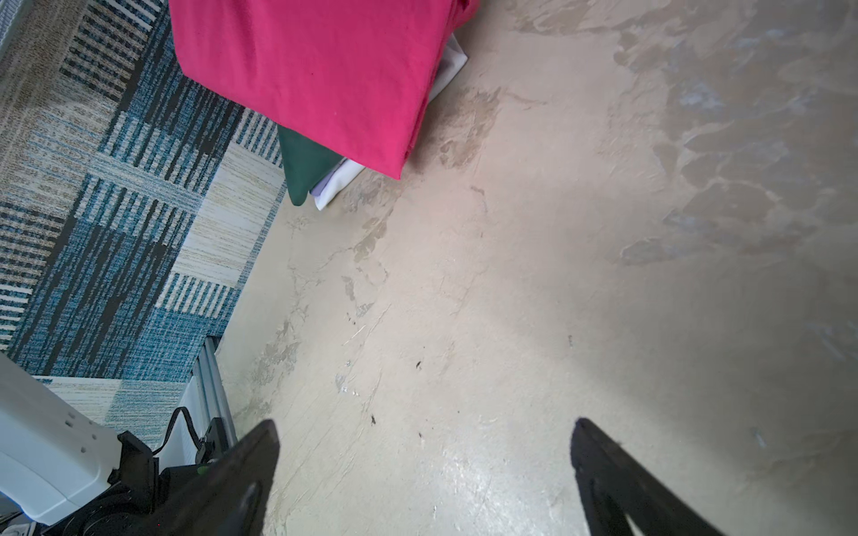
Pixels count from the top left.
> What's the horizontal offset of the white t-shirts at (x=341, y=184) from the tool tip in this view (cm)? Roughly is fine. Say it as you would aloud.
left by eleven centimetres
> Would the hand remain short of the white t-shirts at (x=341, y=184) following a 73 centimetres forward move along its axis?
nope
